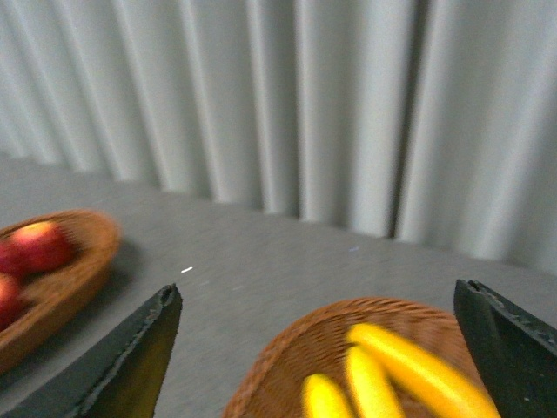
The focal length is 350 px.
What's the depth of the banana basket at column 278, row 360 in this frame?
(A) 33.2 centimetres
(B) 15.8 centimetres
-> A
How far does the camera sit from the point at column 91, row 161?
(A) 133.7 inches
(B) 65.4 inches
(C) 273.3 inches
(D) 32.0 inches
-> D
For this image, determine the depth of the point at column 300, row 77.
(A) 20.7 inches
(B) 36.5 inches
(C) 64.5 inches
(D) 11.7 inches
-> A
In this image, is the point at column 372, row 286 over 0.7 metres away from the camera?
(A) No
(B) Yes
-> A
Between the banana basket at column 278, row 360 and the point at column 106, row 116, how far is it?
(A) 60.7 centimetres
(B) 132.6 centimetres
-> A
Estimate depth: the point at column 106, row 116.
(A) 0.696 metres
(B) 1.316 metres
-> A
